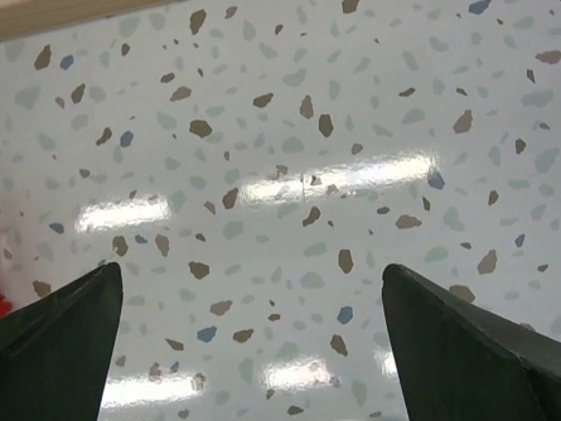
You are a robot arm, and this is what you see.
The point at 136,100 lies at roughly 46.1 cm from the camera.
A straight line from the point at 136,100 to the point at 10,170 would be 14.2 cm long.
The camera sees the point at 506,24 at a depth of 43.6 cm.
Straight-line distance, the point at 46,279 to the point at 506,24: 47.2 cm.
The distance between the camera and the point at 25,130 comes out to 46.9 cm.
